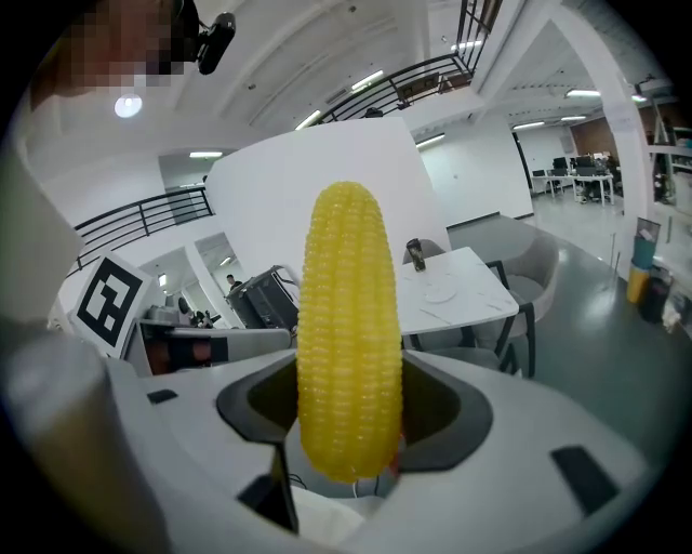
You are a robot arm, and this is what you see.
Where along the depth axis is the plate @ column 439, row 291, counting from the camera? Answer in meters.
0.69 m
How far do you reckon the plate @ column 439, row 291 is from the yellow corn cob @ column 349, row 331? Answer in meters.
0.73 m
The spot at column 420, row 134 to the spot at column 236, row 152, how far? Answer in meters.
4.03 m
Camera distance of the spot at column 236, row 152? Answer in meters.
2.17 m
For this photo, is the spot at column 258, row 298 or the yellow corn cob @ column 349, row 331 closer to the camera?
the yellow corn cob @ column 349, row 331
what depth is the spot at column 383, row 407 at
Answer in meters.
0.07 m
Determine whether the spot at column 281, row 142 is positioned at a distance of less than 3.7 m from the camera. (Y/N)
Y
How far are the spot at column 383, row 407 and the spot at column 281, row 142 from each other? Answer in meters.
2.80 m
